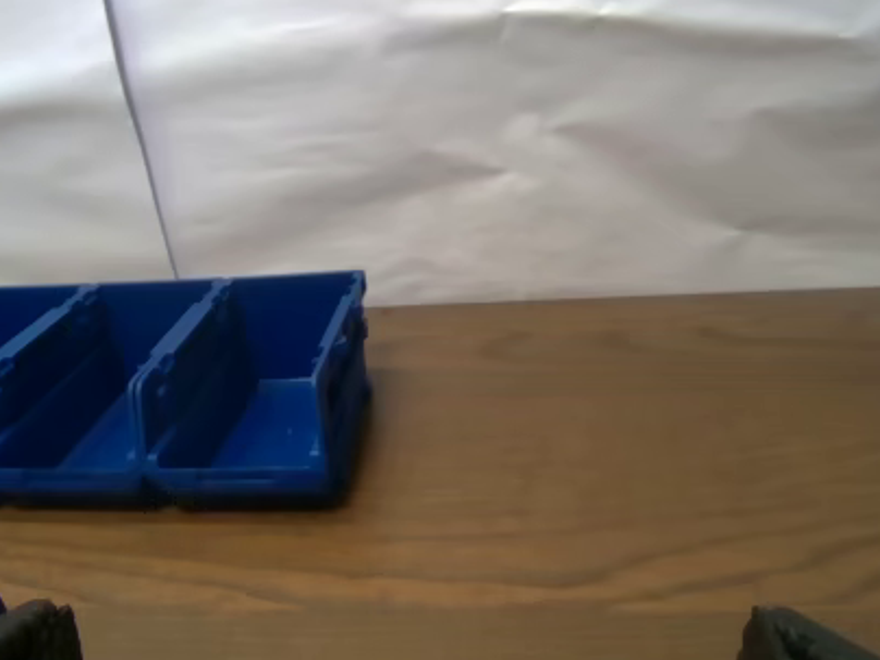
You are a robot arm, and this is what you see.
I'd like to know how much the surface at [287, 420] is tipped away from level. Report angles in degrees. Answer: 1
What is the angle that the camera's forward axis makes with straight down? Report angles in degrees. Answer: 65
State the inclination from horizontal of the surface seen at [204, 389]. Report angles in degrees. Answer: 87
